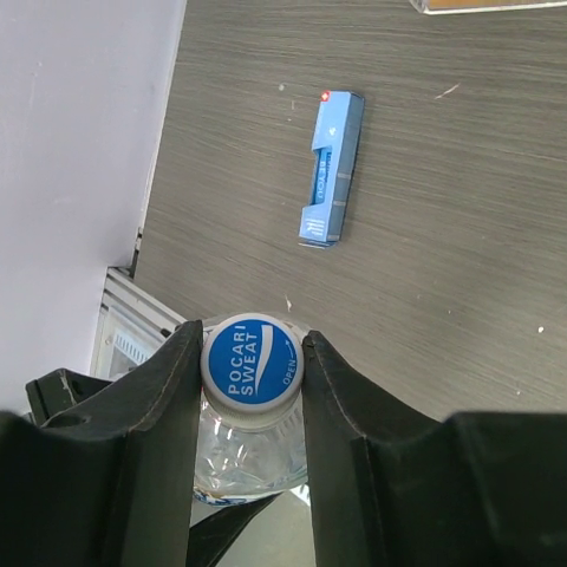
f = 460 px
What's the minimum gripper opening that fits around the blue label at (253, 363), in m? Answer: ~0.025m
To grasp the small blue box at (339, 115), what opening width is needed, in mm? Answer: ~40mm
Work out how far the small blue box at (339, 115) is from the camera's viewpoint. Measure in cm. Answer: ~48.7cm
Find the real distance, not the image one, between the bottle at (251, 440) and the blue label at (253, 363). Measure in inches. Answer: ~1.4in
